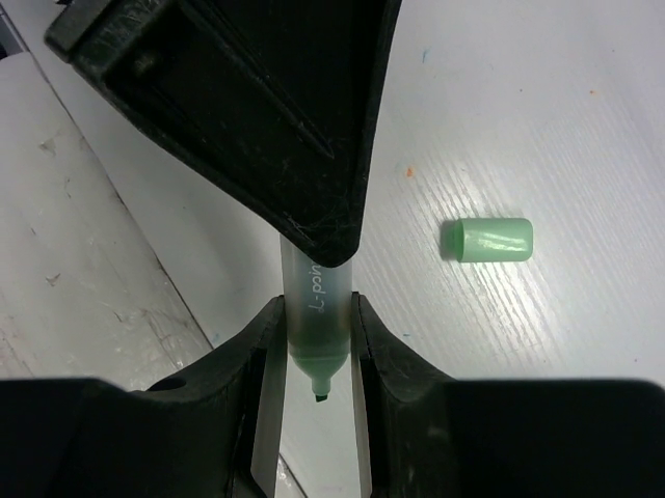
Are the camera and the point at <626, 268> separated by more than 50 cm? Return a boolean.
false
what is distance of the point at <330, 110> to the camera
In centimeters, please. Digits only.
10.0
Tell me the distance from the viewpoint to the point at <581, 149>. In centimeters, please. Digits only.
23.5
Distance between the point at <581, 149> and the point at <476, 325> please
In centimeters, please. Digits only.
11.9
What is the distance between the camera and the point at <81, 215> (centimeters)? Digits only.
21.4
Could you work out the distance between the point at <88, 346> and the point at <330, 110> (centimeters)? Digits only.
19.4
